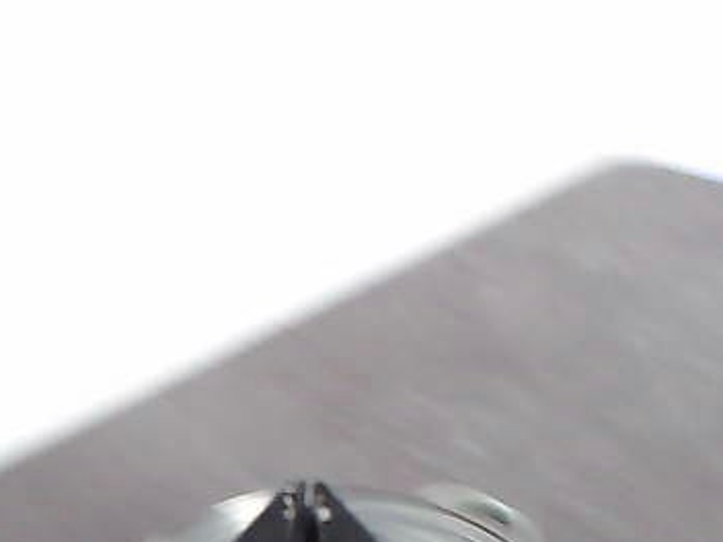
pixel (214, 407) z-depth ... 82 centimeters.
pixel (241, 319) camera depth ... 94 centimeters.
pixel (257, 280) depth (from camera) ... 93 centimeters.
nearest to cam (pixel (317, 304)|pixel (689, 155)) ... Pixel (317, 304).
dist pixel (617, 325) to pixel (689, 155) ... 57 centimeters.
